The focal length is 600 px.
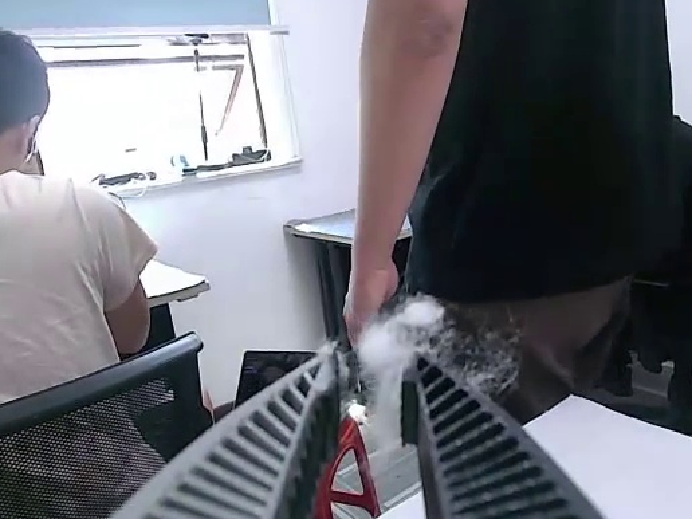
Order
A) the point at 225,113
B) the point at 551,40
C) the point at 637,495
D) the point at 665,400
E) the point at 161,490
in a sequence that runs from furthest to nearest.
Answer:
the point at 225,113 → the point at 665,400 → the point at 551,40 → the point at 637,495 → the point at 161,490

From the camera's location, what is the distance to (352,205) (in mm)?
2603

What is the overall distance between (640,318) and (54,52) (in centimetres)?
195.5

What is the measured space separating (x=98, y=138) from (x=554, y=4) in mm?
1794

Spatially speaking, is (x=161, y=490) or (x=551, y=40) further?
(x=551, y=40)

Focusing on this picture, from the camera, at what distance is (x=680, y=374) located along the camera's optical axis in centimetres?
173.8

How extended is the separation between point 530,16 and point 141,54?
1.790 metres

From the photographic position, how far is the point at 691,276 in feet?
4.850

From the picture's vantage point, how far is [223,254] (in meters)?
2.280

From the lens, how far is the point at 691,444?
643 millimetres

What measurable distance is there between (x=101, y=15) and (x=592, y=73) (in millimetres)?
1756

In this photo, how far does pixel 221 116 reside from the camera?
2.351 metres

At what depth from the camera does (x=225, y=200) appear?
2272 millimetres

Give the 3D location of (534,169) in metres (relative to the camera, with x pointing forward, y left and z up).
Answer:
(0.755, -0.238, 0.114)

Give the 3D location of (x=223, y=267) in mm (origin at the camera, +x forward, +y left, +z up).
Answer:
(2284, 456, -30)

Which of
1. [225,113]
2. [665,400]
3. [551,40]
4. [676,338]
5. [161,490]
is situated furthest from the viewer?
[225,113]

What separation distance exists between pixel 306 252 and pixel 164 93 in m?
0.804

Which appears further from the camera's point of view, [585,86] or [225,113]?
[225,113]

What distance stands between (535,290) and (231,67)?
1860 millimetres

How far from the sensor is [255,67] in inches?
93.31

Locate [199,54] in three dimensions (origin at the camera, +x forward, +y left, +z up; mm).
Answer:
(2262, 541, 758)

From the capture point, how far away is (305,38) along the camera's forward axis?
241.4 centimetres

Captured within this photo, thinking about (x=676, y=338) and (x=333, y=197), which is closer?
(x=676, y=338)
